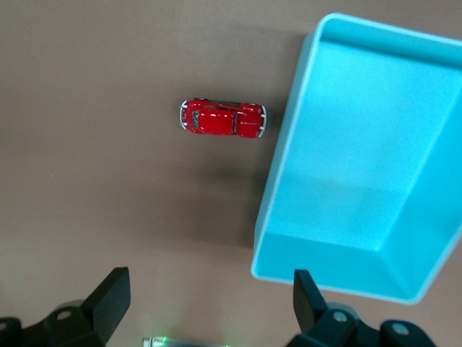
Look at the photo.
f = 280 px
Ignore everything else; how wide is the glossy red car @ (203, 116)? 42 millimeters
Please, the length of the glossy red car @ (203, 116)? 115 millimeters
